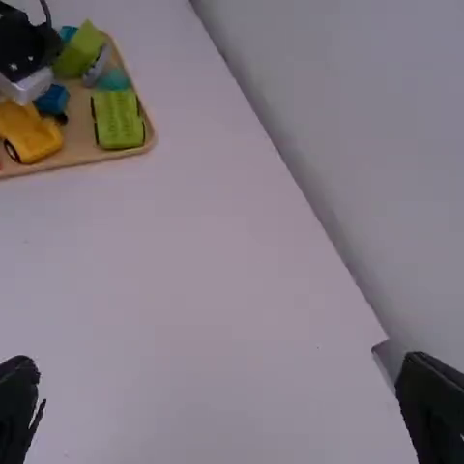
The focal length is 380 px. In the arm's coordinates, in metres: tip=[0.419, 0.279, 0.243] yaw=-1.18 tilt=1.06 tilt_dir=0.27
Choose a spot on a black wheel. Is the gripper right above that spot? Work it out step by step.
Black wheel: at (9, 147)
Going straight down, the gripper lands at: (154, 457)
Gap right in the image: about -0.198 m
Gap up in the image: about 0.305 m
Image right, in the arm's axes = (cos(yaw), sin(yaw)) = (cos(-1.18), sin(-1.18)) = (0.381, -0.925)
Image up, in the arm's axes = (-sin(yaw), cos(yaw)) = (0.925, 0.381)
Move = gap right * image right + gap up * image up = -0.198 * (0.381, -0.925) + 0.305 * (0.925, 0.381) = (0.207, 0.299) m
Goal = tip + move = (0.419, 0.279) + (0.207, 0.299) = (0.626, 0.578) m
Length of the move = sqrt(0.207^2 + 0.299^2) = 0.364 m
Lined up (within 0.02 m)? 0.364 >= 0.02, so no
